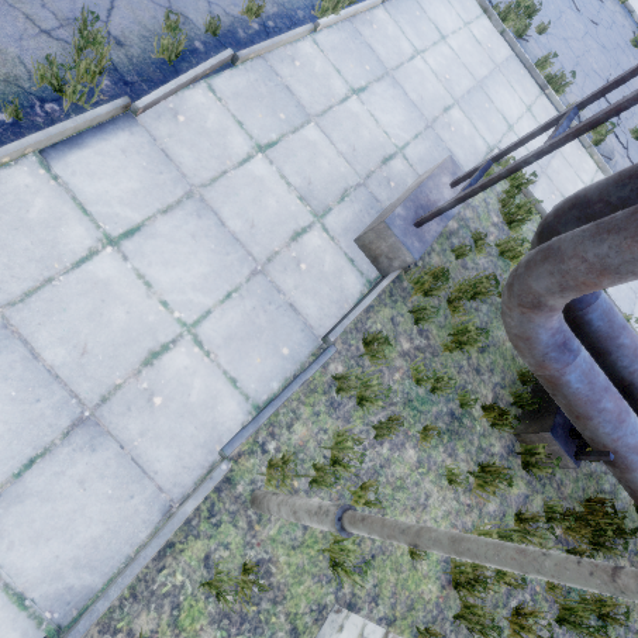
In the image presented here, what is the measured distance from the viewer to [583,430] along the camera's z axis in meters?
5.16

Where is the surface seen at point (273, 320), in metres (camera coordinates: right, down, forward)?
(-0.45, -0.01, 4.49)

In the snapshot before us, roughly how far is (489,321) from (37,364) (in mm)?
5273

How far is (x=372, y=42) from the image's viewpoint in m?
6.45

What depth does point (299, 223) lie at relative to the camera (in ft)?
16.2

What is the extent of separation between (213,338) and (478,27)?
829 cm

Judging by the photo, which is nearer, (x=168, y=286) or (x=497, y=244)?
(x=168, y=286)

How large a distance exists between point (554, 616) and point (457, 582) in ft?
5.23

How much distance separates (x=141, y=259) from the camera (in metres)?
3.92

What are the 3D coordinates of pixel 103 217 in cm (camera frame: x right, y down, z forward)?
(-188, -90, 380)

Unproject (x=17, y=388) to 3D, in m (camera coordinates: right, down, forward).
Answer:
(-2.18, 0.48, 3.26)

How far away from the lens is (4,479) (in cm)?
313

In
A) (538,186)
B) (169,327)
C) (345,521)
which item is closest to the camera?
(345,521)

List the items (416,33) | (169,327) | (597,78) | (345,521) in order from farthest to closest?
(597,78)
(416,33)
(169,327)
(345,521)

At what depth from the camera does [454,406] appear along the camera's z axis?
5503 mm

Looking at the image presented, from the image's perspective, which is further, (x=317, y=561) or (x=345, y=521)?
(x=317, y=561)

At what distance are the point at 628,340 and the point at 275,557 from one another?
4.60m

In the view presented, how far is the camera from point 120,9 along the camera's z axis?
434 cm

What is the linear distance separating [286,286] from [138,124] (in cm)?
215

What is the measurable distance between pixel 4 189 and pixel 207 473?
9.30 ft

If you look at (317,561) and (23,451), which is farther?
(317,561)

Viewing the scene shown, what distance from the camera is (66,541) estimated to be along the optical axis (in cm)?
323

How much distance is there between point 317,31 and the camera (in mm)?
5864
